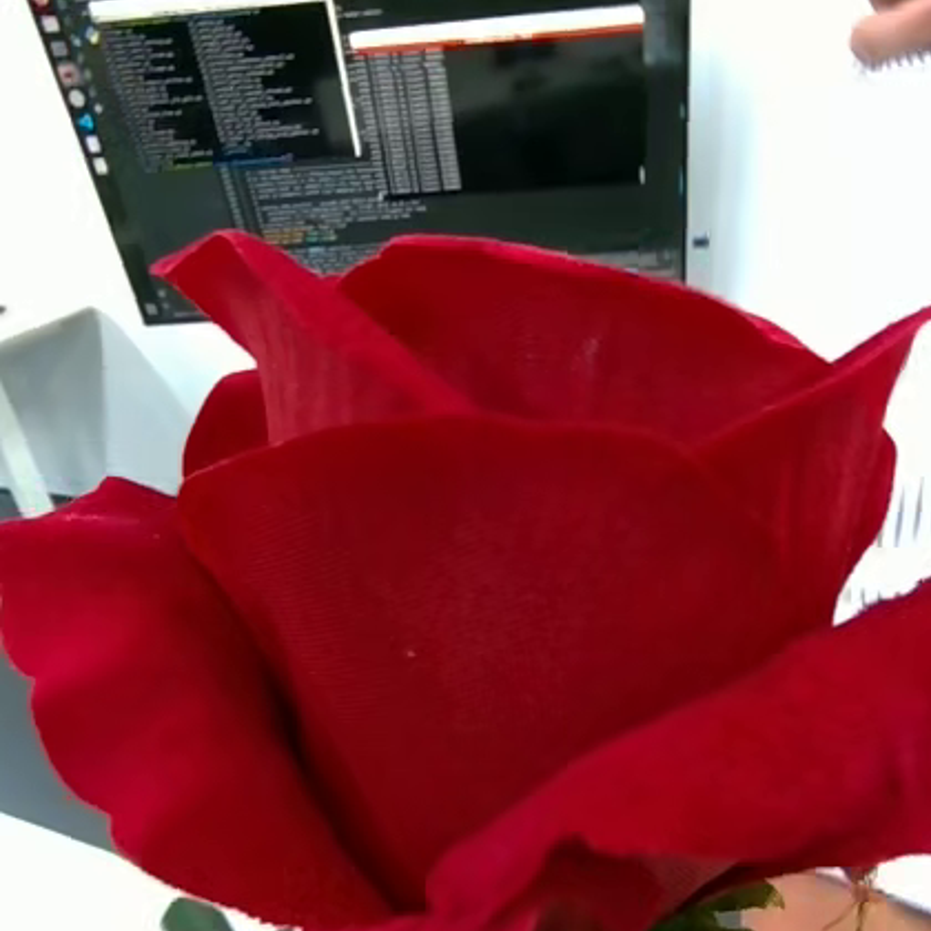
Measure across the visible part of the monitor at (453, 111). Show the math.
Physical size: about 107.5 cm
Opposite edges: (83, 150), (685, 87)
Size in the image = sqrt((685 - 83)^2 + (150 - 87)^2) = 605 px
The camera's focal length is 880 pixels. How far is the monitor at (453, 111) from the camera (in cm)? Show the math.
Distance from the camera = focal length * physical size / size in the image = 880 * 107.5 / 605 = 156.4 cm
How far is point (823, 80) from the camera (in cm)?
149.3
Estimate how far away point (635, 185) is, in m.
1.565
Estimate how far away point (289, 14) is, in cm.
140.5
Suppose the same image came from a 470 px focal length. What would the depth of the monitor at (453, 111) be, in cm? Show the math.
Distance from the camera = focal length * physical size / size in the image = 470 * 107.5 / 605 = 83.5 cm
